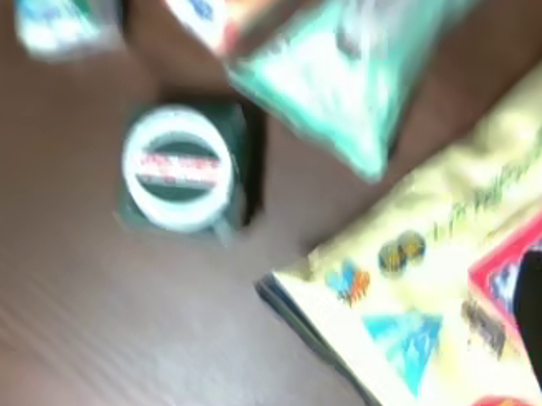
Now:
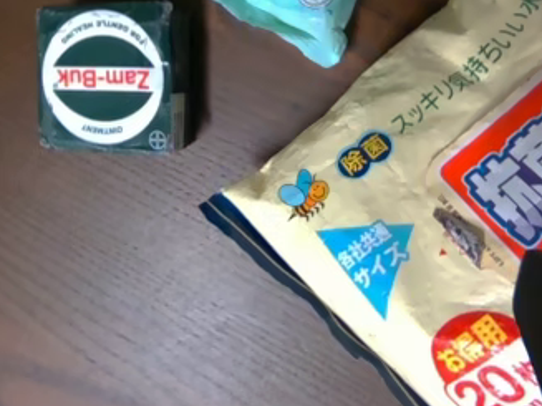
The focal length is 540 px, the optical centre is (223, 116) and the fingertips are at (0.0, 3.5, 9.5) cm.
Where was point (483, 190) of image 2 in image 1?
[504, 290]
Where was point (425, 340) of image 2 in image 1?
out of view
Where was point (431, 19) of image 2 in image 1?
[459, 140]
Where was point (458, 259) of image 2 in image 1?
[482, 349]
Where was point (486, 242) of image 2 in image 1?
[506, 336]
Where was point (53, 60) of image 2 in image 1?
[136, 148]
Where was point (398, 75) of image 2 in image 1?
[431, 185]
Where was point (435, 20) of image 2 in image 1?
[462, 141]
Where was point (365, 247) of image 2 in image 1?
[401, 332]
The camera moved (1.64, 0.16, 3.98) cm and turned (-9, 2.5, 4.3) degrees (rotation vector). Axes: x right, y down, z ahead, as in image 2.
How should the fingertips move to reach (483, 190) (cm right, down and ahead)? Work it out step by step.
Match in image 1: (504, 290)
Lens distortion: small, but the point shifts too little to triangulate reliably
Depth ≈ 16.0 cm
Right of the camera = (x − centre x) × depth / focal length = (483 − 223) × 16.0 / 540 = 7.7 cm
Down from the camera = (y − centre y) × depth / focal length = (190 − 116) × 16.0 / 540 = 2.2 cm
Offset = (right, down, depth) − fingertips = (7.7, 2.2, 16.0) − (0.0, 3.5, 9.5) = (7.7, -1.3, 6.5) cm
Between the fingers? no
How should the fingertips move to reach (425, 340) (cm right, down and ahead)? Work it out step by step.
Match in image 1: out of view, so can't triangulate
Depth ≈ 15.7 cm
Right of the camera = (x − centre x) × depth / focal length = (425 − 223) × 15.7 / 540 = 5.9 cm
Down from the camera = (y − centre y) × depth / focal length = (340 − 116) × 15.7 / 540 = 6.5 cm
Offset = (right, down, depth) − fingertips = (5.9, 6.5, 15.7) − (0.0, 3.5, 9.5) = (5.9, 3.0, 6.2) cm
Between the fingers? no
